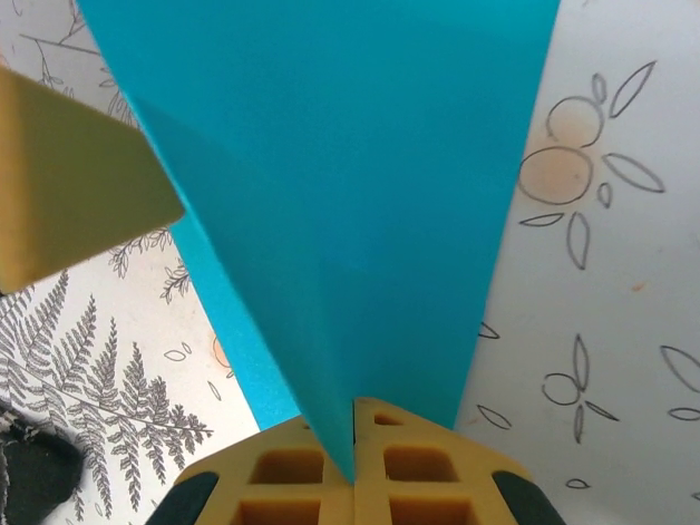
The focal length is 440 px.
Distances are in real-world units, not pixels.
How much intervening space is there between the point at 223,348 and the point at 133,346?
0.135ft

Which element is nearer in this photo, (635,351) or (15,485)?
(635,351)

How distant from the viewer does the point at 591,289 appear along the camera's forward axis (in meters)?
0.082

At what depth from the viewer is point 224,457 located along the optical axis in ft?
0.224

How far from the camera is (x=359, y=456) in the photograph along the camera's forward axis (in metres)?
0.068

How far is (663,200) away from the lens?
0.075m

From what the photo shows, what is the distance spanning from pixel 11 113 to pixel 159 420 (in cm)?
10.8

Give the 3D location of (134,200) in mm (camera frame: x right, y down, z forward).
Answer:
(-42, -12, 85)

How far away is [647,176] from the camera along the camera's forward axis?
7.6 cm

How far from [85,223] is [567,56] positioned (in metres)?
0.092

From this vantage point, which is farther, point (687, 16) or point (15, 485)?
point (15, 485)

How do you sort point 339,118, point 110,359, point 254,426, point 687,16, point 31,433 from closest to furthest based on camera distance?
point 687,16 < point 339,118 < point 254,426 < point 110,359 < point 31,433

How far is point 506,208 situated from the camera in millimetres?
87

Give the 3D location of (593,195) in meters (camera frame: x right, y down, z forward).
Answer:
(0.045, -0.012, 0.080)

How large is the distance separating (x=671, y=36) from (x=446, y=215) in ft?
0.156

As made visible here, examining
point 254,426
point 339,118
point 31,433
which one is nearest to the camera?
point 339,118

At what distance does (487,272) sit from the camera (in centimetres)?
9.0

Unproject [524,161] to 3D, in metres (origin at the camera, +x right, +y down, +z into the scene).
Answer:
(0.034, -0.020, 0.085)

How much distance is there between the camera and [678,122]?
0.073m

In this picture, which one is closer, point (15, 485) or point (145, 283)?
point (145, 283)

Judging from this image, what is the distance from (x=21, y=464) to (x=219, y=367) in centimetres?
10.3

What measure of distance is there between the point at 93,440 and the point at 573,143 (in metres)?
0.182

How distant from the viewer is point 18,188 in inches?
2.62
